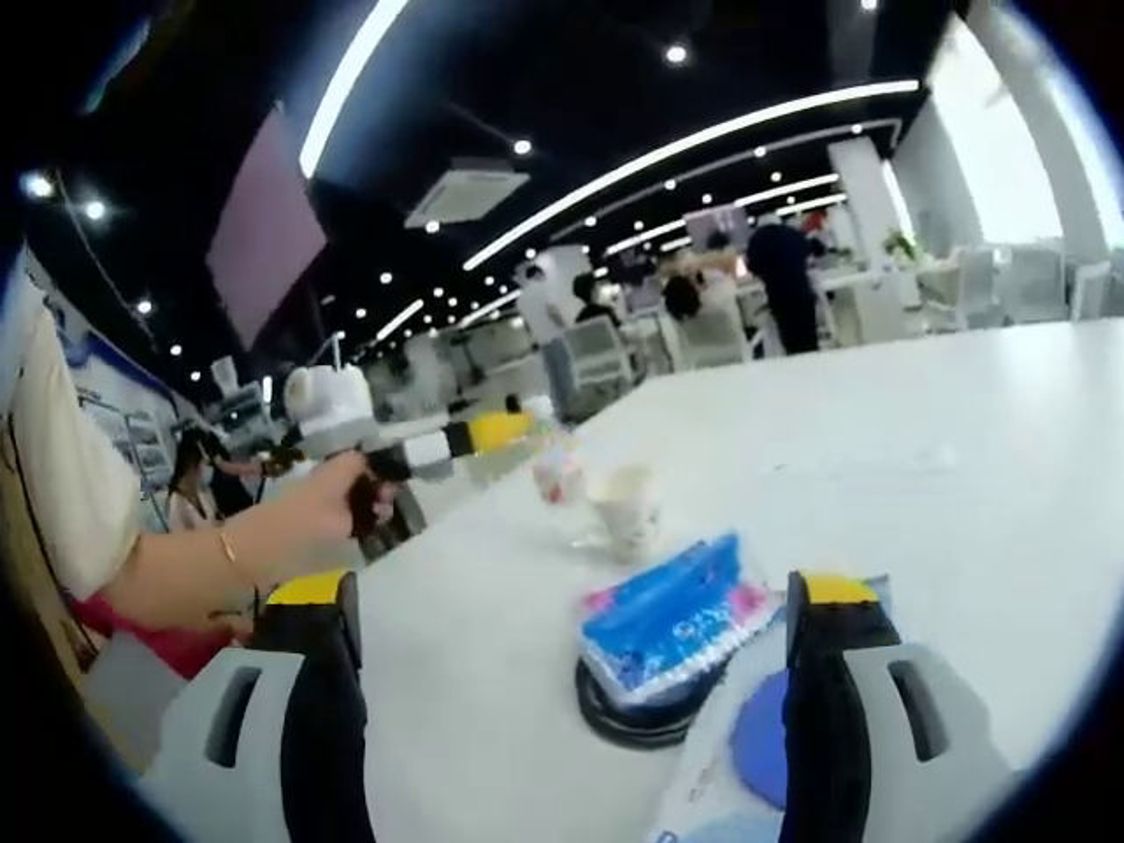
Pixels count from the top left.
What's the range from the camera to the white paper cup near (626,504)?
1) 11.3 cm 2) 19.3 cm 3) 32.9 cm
3
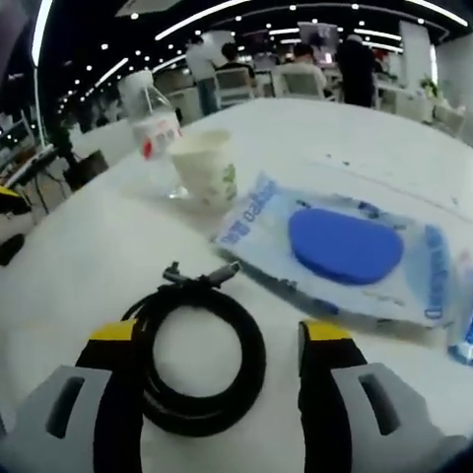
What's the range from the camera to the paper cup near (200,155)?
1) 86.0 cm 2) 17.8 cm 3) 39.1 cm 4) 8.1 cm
2
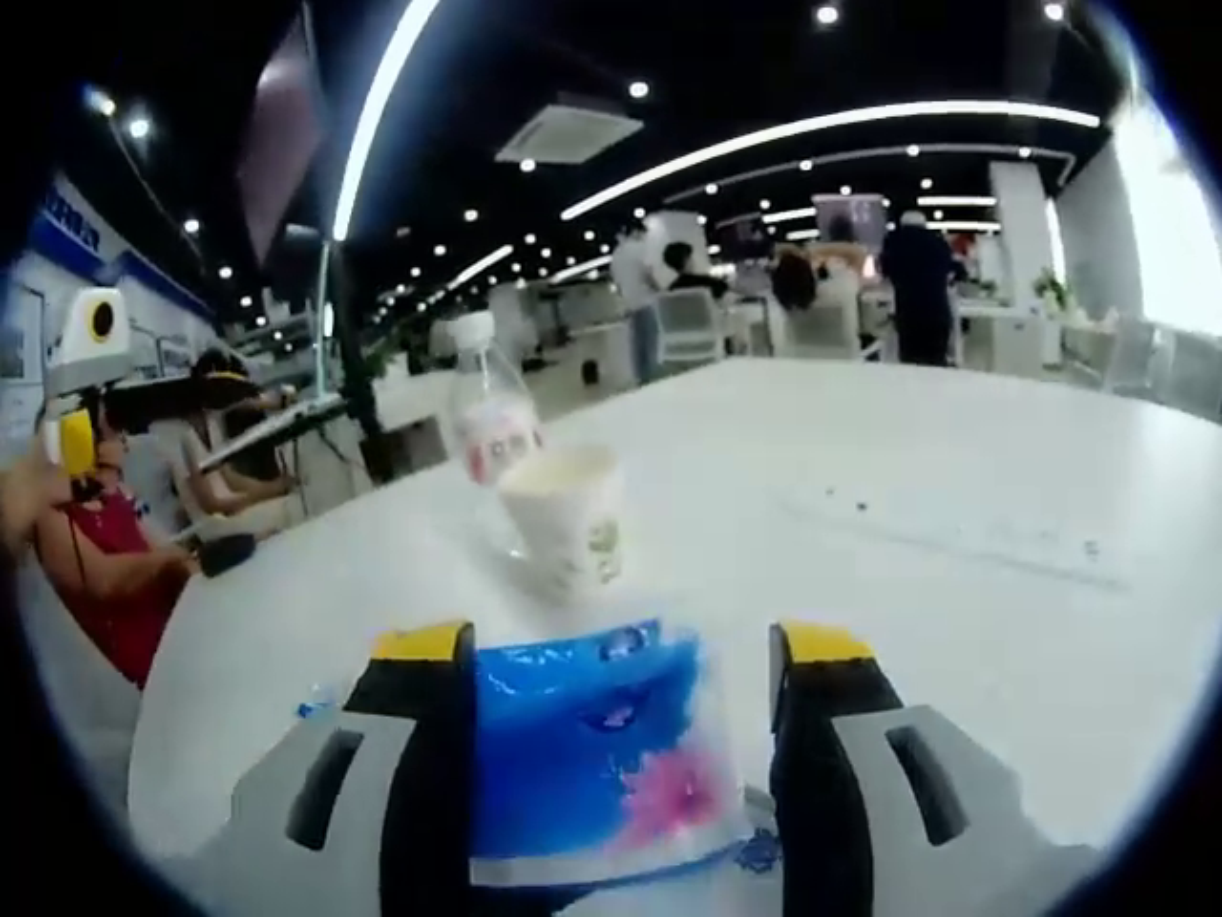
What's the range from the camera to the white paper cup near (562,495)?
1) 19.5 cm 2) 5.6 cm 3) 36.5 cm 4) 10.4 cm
1
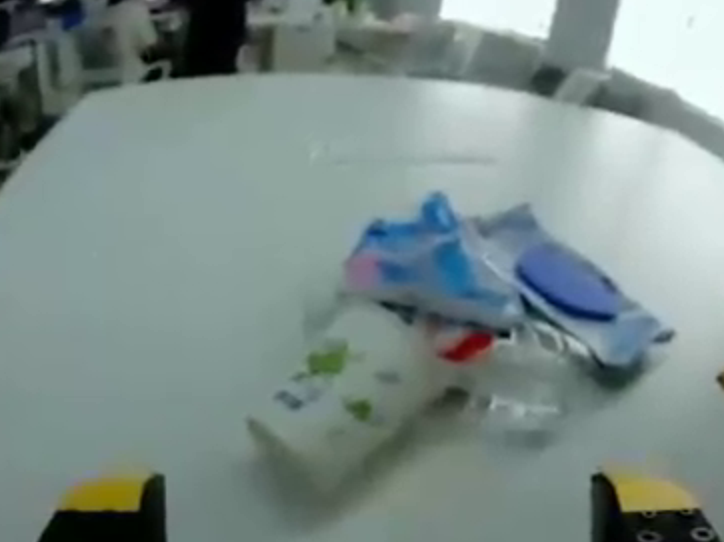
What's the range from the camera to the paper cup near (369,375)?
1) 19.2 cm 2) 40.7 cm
1
